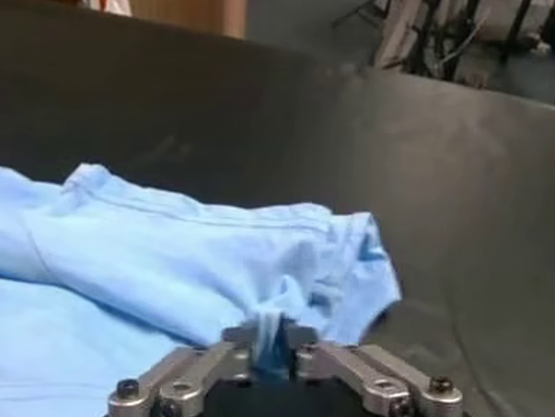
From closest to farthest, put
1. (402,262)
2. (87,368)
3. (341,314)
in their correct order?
(87,368), (341,314), (402,262)

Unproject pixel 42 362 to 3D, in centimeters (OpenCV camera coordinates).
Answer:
(-11.7, 7.7, 22.7)

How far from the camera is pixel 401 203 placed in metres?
0.341

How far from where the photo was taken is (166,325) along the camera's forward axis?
0.806 ft

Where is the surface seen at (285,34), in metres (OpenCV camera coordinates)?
(0.045, -1.107, 3.069)

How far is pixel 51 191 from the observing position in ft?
0.928

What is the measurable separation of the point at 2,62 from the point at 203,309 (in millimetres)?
356

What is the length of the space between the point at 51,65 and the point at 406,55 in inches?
87.54

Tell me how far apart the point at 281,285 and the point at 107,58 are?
33.7 centimetres

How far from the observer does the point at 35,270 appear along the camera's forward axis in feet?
0.785

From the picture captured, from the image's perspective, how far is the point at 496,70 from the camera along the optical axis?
2.942m

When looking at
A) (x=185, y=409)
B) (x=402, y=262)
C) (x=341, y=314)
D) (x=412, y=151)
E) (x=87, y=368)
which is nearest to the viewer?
(x=185, y=409)

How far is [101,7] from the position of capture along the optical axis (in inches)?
46.82

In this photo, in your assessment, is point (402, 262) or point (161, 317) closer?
point (161, 317)

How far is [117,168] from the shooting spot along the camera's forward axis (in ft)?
1.098

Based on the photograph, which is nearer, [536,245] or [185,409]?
[185,409]

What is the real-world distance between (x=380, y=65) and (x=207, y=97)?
2.269 m

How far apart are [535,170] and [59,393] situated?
1.241ft

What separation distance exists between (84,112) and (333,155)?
20.9cm

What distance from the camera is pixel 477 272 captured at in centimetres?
29.4

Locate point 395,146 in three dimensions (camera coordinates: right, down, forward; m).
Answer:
(0.096, -0.050, 0.401)

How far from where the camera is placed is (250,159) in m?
0.362

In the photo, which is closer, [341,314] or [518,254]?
[341,314]
